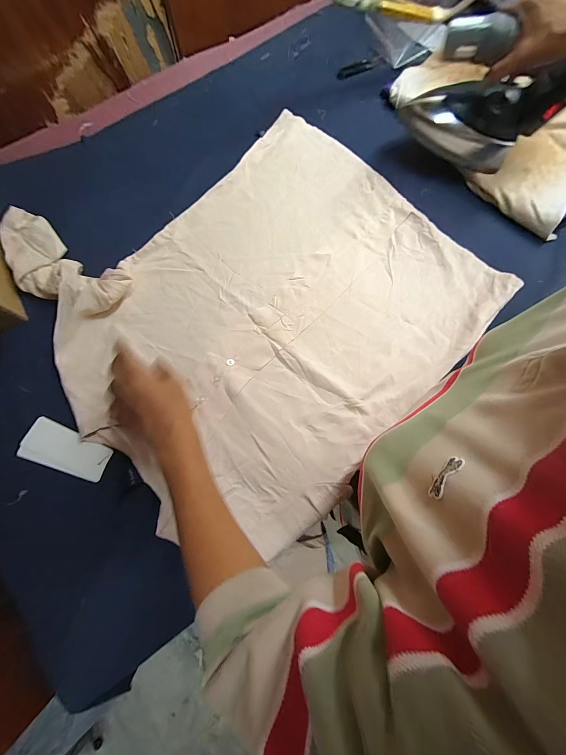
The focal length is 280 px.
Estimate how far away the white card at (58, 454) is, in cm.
38.9
